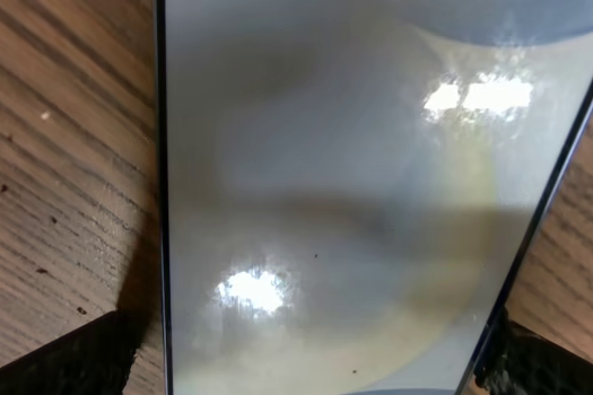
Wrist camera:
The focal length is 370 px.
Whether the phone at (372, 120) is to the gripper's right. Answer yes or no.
Yes
